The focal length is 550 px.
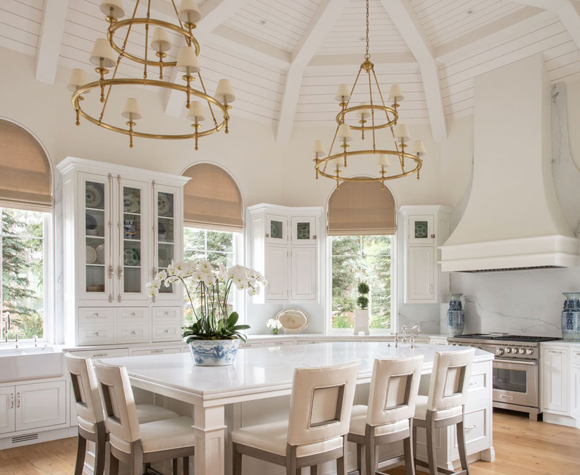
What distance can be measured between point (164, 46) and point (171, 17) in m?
3.06

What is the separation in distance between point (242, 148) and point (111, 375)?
483 cm

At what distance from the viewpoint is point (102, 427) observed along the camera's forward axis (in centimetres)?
313

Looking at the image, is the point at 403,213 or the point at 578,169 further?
the point at 403,213

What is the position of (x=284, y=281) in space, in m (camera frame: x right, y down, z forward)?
(-0.07, 0.58, 7.13)

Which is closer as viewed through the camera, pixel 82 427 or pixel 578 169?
pixel 82 427

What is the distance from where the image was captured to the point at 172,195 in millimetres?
6091

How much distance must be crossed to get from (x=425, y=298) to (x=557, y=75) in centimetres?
304

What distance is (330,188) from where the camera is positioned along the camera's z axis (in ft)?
24.4

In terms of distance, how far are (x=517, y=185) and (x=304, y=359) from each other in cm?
357

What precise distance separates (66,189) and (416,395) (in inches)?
160

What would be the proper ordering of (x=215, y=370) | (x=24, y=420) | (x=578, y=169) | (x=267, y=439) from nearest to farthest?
(x=267, y=439) → (x=215, y=370) → (x=24, y=420) → (x=578, y=169)

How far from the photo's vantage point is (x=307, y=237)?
7231 millimetres

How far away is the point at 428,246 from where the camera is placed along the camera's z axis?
6.88 metres

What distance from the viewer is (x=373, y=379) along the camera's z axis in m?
3.03

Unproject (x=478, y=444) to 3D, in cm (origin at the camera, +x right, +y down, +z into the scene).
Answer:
(147, 161, 412)

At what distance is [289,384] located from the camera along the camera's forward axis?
9.77 ft

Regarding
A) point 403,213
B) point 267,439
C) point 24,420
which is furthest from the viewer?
point 403,213

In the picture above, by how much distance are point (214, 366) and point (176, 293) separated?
2.60 metres

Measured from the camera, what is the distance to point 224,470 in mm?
3205

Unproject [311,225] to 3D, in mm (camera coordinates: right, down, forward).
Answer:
(291, -160, 7235)

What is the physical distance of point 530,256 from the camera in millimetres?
5565

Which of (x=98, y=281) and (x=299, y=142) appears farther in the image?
(x=299, y=142)
